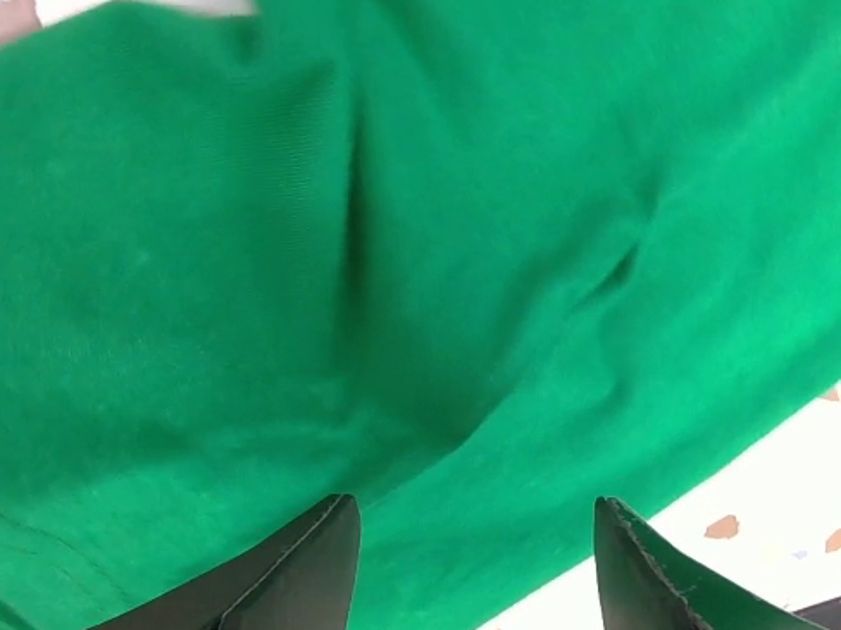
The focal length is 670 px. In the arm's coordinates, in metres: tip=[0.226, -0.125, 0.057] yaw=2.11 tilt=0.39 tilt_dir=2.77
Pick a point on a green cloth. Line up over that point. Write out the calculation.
Green cloth: pixel (478, 257)
Where the gripper would land: (431, 403)
Error right in the image ≈ 0.015 m
Error up in the image ≈ 0.038 m
Image right, in the arm's axes = (cos(yaw), sin(yaw)) = (cos(2.11), sin(2.11)) = (-0.513, 0.858)
Image up, in the arm's axes = (-sin(yaw), cos(yaw)) = (-0.858, -0.513)
Move = error right × image right + error up × image up = 0.015 × (-0.513, 0.858) + 0.038 × (-0.858, -0.513) = (-0.040, -0.007) m
New position = tip + move = (0.226, -0.125) + (-0.040, -0.007) = (0.186, -0.132) m
Distance to move = √((-0.040)² + (-0.007)²) = 0.041 m
Lined up before the move (within 0.02 m)? 0.041 ≥ 0.02, so no
